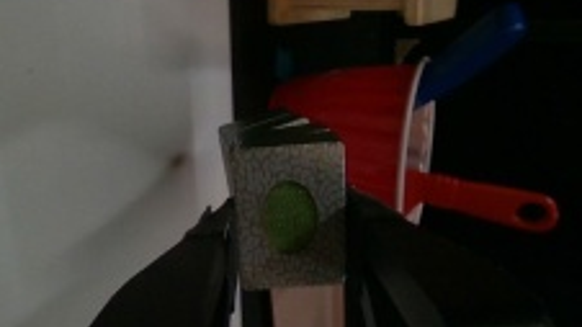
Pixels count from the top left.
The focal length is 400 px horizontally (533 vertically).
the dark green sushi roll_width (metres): 0.02
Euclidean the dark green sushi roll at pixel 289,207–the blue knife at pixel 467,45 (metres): 0.21
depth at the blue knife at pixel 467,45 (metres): 0.27
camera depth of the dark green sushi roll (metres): 0.13
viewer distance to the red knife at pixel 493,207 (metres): 0.29
